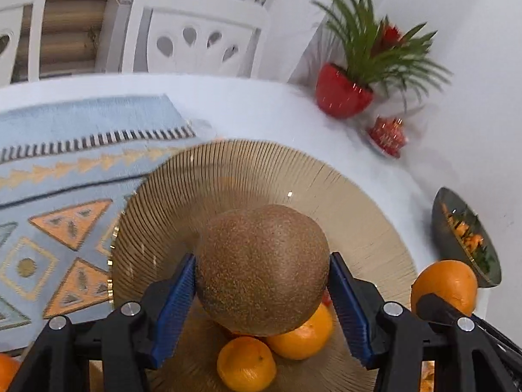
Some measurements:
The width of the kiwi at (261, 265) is 51 millimeters.
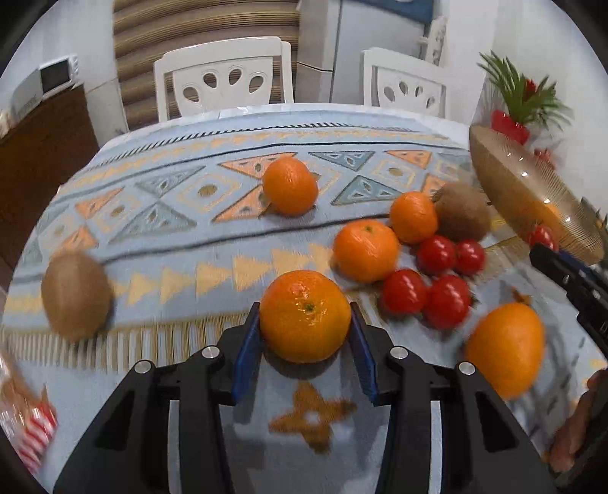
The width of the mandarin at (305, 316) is 41 millimeters.
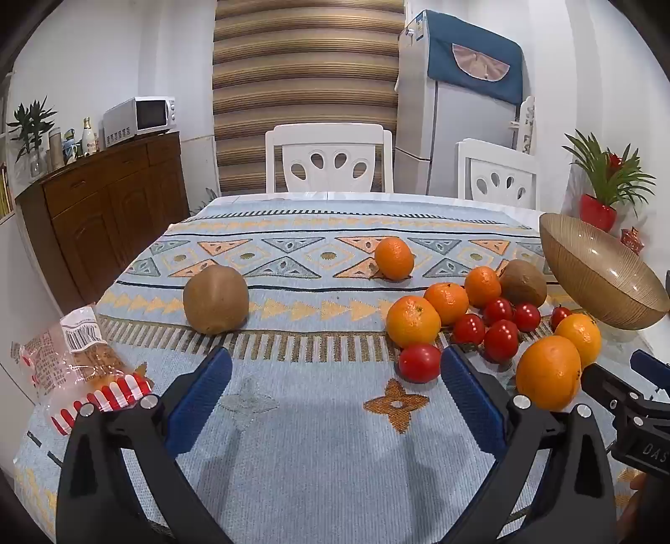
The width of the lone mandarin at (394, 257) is 38 millimeters.
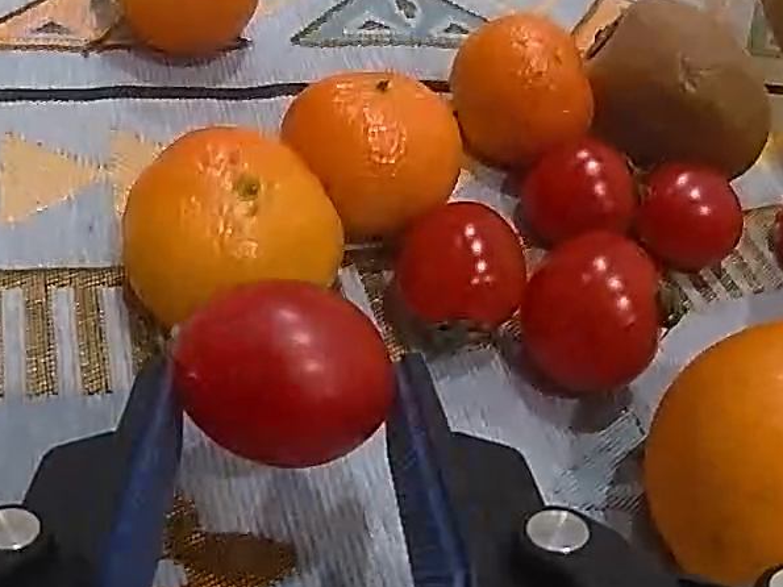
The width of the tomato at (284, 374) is 31 millimeters.
